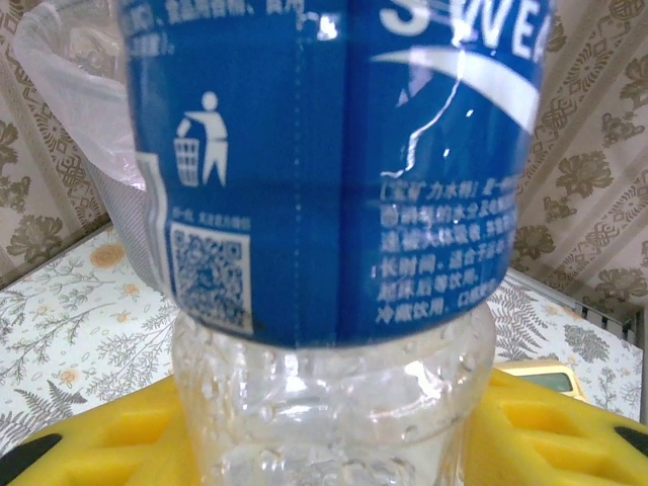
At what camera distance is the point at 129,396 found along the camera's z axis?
3.07 inches

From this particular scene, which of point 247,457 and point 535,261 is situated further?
point 535,261

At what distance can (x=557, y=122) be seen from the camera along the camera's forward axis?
20.12 inches

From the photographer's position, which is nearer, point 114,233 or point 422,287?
point 422,287

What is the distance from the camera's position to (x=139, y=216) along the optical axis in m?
0.38

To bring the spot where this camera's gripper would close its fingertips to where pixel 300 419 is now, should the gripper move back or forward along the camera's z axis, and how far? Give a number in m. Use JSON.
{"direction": "back", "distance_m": 0.031}

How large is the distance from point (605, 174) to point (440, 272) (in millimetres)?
581

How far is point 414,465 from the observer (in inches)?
2.63

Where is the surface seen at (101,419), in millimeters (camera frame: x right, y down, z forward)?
(-41, 32, 71)

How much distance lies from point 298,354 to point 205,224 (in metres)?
0.03

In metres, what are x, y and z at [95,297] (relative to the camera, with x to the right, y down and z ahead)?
(-0.281, 0.065, 0.475)

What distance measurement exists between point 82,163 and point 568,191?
659 millimetres

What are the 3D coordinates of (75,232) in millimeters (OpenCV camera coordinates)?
(-348, -16, 539)

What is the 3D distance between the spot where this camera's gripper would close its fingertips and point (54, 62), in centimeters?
31.1

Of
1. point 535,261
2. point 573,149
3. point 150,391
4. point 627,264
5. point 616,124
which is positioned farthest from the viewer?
point 535,261

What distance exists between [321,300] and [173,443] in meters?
0.04

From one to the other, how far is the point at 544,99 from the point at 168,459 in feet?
1.90

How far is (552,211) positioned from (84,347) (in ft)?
2.12

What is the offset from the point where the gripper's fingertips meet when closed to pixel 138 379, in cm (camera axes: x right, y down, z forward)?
(-20.3, 11.0, 32.3)

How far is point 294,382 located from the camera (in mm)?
64

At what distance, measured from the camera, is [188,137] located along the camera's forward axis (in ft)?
0.18

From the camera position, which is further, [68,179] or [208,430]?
[68,179]

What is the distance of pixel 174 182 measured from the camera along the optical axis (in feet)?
0.20

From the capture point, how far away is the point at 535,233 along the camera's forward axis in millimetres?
622

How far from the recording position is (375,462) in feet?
0.21

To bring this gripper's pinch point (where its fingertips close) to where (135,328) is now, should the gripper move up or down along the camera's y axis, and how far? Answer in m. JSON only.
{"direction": "down", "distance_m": 0.064}

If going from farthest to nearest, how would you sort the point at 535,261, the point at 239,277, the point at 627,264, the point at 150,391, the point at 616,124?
1. the point at 535,261
2. the point at 627,264
3. the point at 616,124
4. the point at 150,391
5. the point at 239,277
